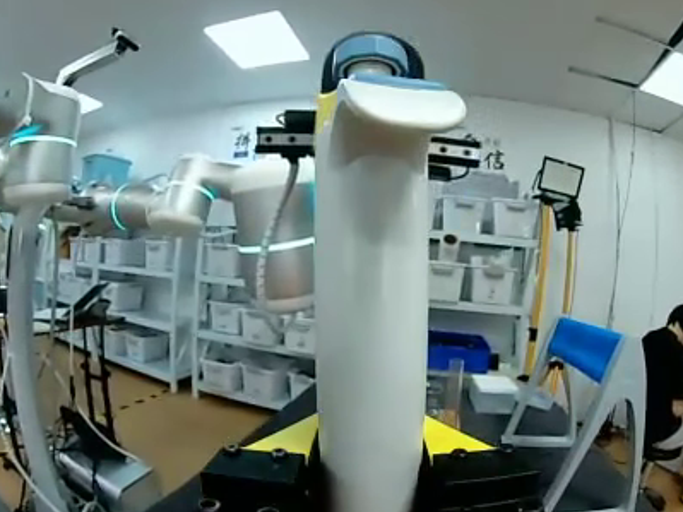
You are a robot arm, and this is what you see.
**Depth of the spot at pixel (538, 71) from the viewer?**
about 207 cm

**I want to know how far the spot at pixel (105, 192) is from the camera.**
about 83 cm

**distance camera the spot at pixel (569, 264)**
about 200 cm

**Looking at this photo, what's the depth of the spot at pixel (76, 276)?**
about 332 cm

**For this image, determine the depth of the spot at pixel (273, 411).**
about 248 cm

